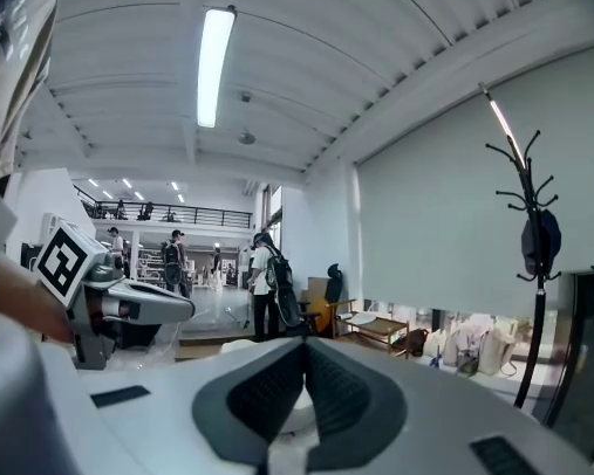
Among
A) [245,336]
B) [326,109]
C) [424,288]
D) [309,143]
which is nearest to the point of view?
[424,288]

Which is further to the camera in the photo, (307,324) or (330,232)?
(330,232)

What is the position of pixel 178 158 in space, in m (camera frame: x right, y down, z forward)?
(-1.934, -1.308, 2.511)

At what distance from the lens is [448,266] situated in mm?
1199

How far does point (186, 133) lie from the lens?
196.5 cm

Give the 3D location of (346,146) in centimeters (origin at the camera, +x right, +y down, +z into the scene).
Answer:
(65.8, -125.4, 224.2)

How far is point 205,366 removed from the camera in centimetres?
6.4

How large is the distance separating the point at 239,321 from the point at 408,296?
8.884 ft

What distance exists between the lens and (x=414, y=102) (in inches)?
52.34

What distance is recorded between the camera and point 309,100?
5.822 feet

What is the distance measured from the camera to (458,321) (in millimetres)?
1101

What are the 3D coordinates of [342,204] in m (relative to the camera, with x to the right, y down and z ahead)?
(0.617, -0.460, 2.342)

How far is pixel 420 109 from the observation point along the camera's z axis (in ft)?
4.453

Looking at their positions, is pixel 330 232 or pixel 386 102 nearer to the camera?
pixel 386 102

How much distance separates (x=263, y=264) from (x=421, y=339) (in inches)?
74.70

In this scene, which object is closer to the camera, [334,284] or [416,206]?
[416,206]

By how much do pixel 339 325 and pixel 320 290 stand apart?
2.049 feet

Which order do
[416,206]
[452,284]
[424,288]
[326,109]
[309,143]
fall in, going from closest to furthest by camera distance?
[452,284] → [424,288] → [416,206] → [326,109] → [309,143]

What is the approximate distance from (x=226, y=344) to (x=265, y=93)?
8.548 feet

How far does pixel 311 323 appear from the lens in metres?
1.694

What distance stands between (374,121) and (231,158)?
2.291m

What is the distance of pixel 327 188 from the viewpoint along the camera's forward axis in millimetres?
2735

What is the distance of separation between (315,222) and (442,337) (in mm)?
2356
